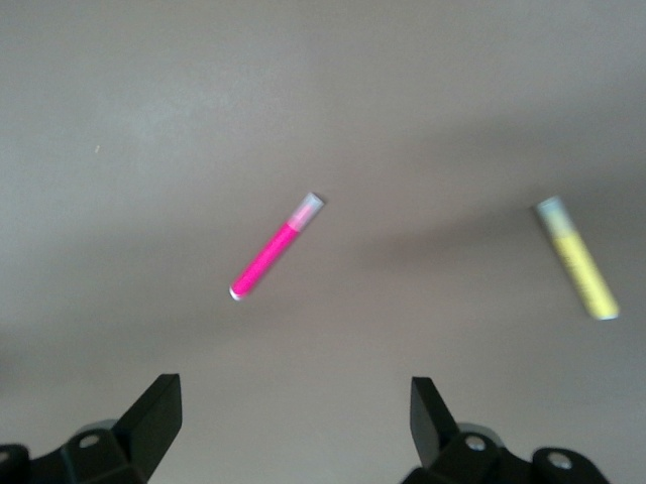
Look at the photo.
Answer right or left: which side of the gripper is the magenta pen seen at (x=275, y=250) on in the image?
left

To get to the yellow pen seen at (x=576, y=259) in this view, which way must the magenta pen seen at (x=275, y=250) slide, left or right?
right

